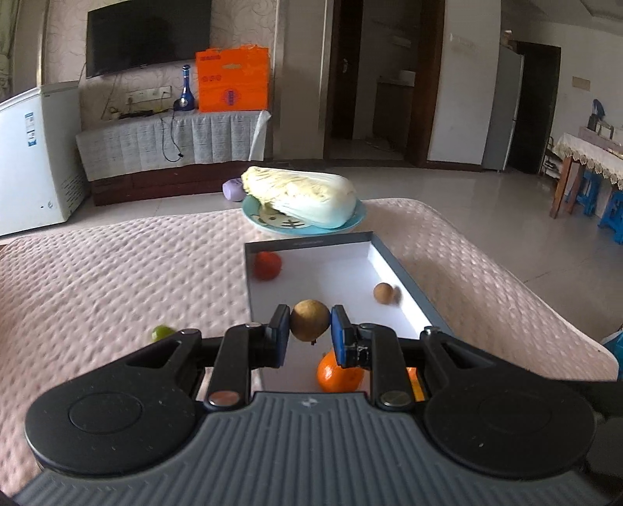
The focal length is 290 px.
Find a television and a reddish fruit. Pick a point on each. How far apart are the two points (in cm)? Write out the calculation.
Television: pixel (131, 34), depth ≈ 126.2 cm
Reddish fruit: pixel (267, 267), depth ≈ 34.6 cm
Difference in the image plane ≈ 182.2 cm
Depth difference = 126.2 - 34.6 = 91.6 cm
Total distance = √(difference in the image plane² + depth difference²) = √(182.2² + 91.6²) = 203.9 cm
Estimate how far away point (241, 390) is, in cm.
6.4
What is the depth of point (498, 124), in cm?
249.5
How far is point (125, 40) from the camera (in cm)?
127.4
